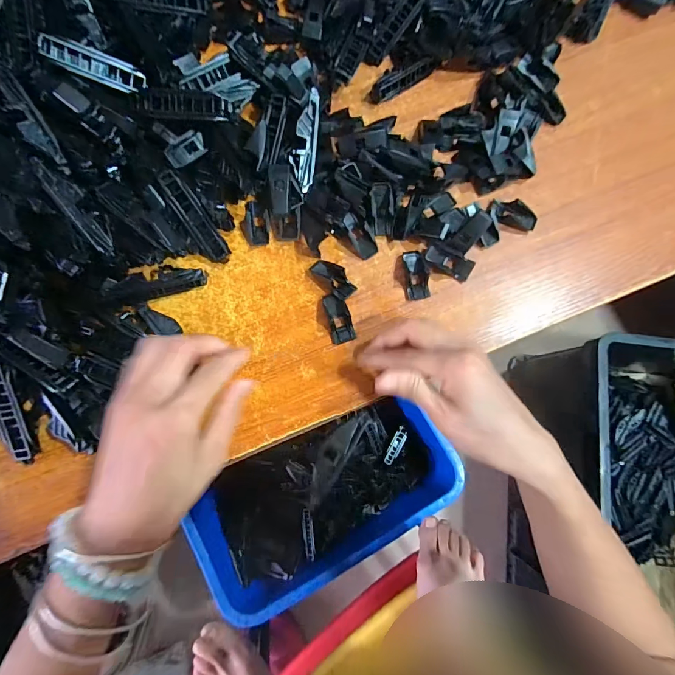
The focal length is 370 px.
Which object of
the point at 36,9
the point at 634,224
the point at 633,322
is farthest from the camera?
the point at 633,322

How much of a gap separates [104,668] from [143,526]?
0.860 meters

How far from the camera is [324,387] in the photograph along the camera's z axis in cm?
30.2

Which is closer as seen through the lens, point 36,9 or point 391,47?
point 36,9

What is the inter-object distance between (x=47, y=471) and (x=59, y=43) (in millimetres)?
317

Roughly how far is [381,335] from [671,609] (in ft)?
3.203

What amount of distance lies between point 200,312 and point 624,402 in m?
0.920

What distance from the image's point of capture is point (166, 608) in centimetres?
78.6

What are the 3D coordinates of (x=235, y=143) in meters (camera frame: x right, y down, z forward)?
(-0.082, -0.155, 0.298)

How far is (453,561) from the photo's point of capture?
0.451 meters

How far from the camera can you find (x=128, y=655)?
0.768m

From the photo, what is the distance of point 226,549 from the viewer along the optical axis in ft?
1.899

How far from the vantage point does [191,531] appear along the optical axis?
1.790 feet

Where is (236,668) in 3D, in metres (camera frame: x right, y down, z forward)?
(-0.119, 0.389, 0.438)

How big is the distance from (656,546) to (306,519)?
0.760 m

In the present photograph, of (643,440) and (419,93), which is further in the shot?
(643,440)

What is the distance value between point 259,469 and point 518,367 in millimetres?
631

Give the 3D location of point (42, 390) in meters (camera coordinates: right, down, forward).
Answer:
(-0.216, 0.039, 0.274)

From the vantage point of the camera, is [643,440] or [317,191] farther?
[643,440]

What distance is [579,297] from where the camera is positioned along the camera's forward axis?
1.054 ft

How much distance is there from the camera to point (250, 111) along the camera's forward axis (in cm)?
34.5

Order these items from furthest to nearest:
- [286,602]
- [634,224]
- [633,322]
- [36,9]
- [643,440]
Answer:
[633,322]
[643,440]
[286,602]
[634,224]
[36,9]

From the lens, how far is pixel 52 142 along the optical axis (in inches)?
10.67
